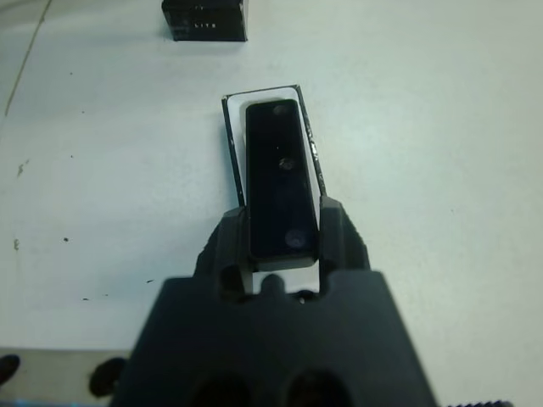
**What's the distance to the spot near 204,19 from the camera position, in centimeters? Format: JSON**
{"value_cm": 17.1}

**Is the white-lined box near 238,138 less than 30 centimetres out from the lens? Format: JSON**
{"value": true}

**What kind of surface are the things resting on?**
A pale, flat tabletop

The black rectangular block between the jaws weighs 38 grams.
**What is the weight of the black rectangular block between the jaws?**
The black rectangular block weighs 38 grams.

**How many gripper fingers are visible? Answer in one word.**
Two

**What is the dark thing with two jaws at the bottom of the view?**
A robot gripper

